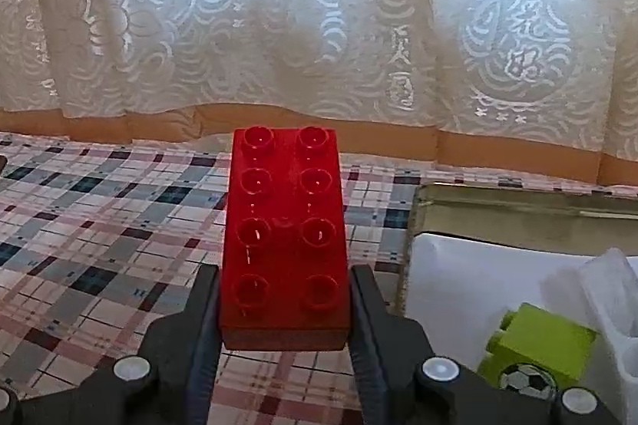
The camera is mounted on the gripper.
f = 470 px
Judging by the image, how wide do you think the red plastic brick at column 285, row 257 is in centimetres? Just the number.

2.9

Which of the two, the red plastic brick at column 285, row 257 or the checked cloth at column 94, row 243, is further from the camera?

checked cloth

